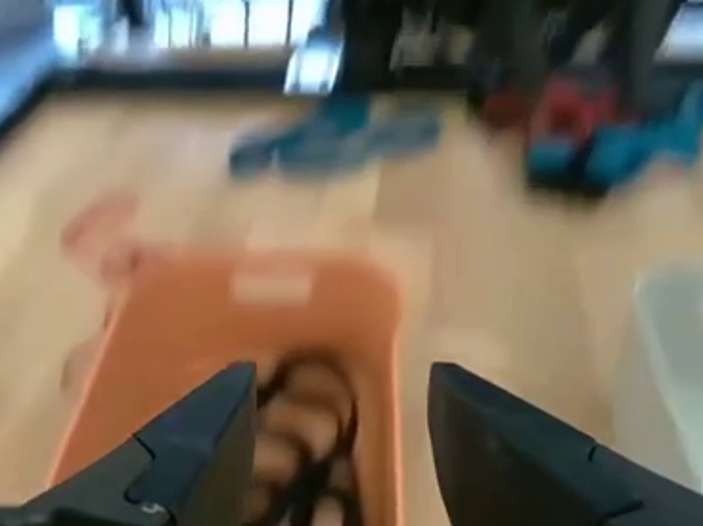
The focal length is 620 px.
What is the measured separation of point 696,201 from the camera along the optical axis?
1.621 feet

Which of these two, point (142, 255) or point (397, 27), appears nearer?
point (142, 255)

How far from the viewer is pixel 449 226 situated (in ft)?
1.562

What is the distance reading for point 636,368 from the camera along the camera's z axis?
0.985 feet

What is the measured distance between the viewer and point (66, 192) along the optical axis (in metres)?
0.522

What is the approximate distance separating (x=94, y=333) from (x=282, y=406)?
0.145m

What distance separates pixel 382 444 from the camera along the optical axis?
1.067 ft

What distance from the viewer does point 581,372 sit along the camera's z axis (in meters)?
0.370

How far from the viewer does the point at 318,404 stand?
0.344 meters

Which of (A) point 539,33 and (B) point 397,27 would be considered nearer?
(A) point 539,33

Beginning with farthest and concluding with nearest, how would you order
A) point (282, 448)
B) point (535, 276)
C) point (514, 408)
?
1. point (535, 276)
2. point (282, 448)
3. point (514, 408)

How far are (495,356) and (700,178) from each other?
261mm

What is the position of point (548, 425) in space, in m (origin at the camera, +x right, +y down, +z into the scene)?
(0.026, 0.022, 0.086)

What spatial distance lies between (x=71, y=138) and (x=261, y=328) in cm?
36.5

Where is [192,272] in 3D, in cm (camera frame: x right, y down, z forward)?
(-8.7, 0.5, 33.2)

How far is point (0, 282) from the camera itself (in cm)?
43.5

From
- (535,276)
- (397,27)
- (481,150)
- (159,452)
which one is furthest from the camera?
(397,27)

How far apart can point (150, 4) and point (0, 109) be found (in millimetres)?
1927

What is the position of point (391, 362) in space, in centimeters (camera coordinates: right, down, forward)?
(1.9, 5.0, 31.0)

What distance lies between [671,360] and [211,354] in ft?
0.830

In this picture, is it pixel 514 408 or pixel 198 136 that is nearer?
pixel 514 408

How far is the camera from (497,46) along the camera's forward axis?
292 mm

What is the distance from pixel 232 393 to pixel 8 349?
36.2 centimetres
